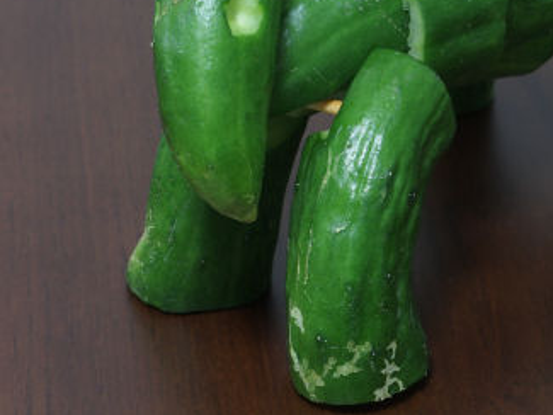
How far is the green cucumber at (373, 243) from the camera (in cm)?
58.7
